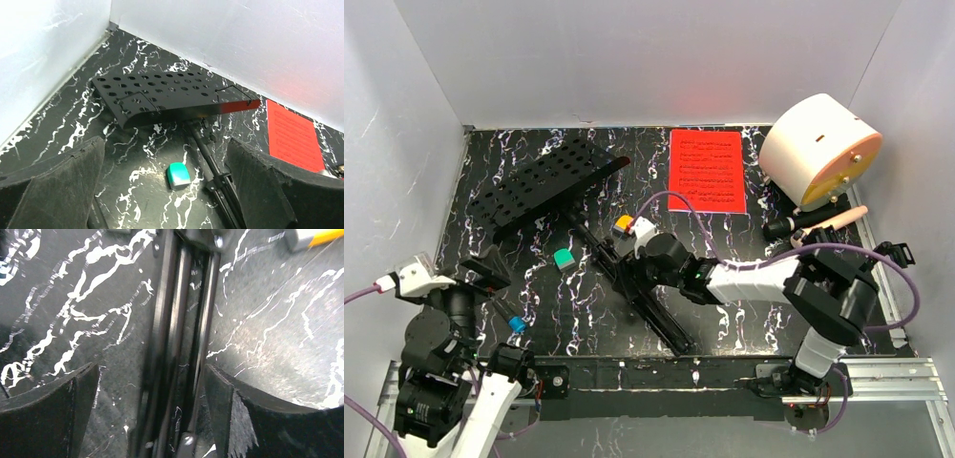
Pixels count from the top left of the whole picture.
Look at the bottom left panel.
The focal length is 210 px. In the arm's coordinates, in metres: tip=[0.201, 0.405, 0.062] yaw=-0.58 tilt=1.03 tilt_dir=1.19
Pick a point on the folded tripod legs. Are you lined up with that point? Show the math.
Folded tripod legs: pixel (176, 344)
Spot straight below the gripper: (163, 367)
Offset right in the image ~ 0.011 m
Offset up in the image ~ 0.019 m
Image right, in the arm's axes = (cos(yaw), sin(yaw)) = (cos(-0.58), sin(-0.58)) = (0.836, -0.548)
Image up, in the arm's axes = (-sin(yaw), cos(yaw)) = (0.548, 0.836)
Move = offset right * image right + offset up * image up = 0.011 * (0.836, -0.548) + 0.019 * (0.548, 0.836) = (0.020, 0.010) m
Goal = tip + move = (0.201, 0.405) + (0.020, 0.010) = (0.221, 0.415) m
Length of the move = sqrt(0.020**2 + 0.010**2) = 0.022 m
Lined up (within 0.02 m)? 0.022 >= 0.02, so no
